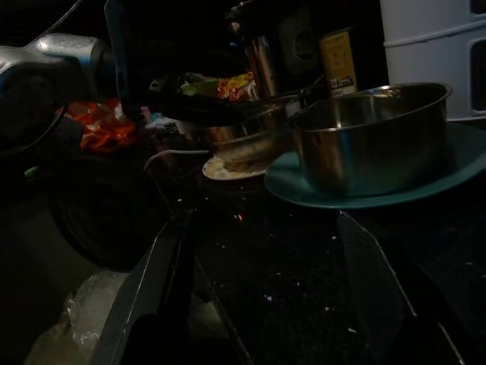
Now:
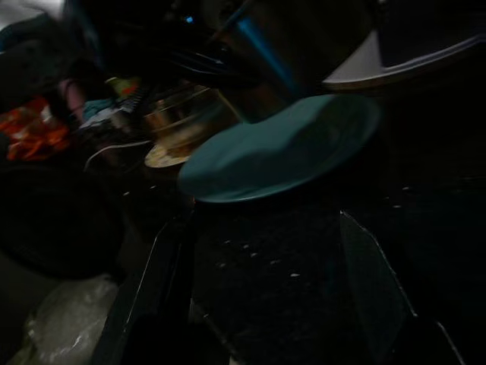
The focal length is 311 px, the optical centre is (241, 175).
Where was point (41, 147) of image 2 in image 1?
[108, 140]
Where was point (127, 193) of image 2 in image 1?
[180, 200]
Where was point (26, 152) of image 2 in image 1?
[95, 143]
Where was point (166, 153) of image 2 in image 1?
[223, 166]
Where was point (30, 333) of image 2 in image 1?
[68, 310]
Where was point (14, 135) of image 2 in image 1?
[88, 126]
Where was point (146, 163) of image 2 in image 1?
[204, 172]
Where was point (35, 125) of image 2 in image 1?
[106, 120]
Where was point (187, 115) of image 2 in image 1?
[253, 132]
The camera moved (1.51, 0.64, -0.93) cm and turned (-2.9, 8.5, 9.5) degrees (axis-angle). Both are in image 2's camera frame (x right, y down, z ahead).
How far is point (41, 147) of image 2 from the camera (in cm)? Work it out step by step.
Same point in image 1: (108, 140)
Lens distortion: small
Corrected for the turn = (108, 140) rotated by (2.9, -8.5, -9.5) degrees = (43, 149)
Disparity in x = 43 - 41 = 2 px, too small to triangulate
Depth by eye ≈ 107.0 cm
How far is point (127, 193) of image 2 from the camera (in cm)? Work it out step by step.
Same point in image 1: (180, 200)
Lens distortion: small
Corrected for the turn = (180, 200) rotated by (2.9, -8.5, -9.5) degrees = (135, 199)
Disparity in x = 135 - 127 = 8 px, too small to triangulate
Depth by eye ≈ 45.4 cm
